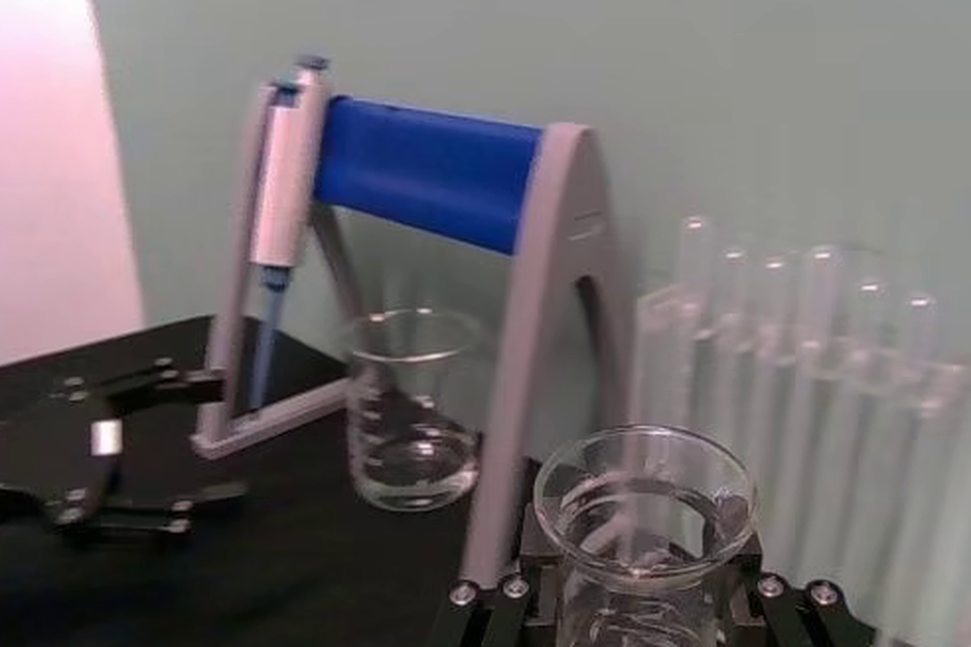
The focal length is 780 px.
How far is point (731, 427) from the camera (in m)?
0.466
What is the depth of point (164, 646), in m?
0.406
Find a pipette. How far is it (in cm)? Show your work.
Location: (293, 143)
Edges: (255, 229), (302, 237)
Apparent size = √((302 − 255)² + (237 − 229)²) = 48 px
True size ≈ 2.9 cm
Depth = focal length × true size ÷ apparent size = 780 × 2.9 ÷ 48 = 47.1 cm
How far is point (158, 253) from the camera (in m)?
0.977
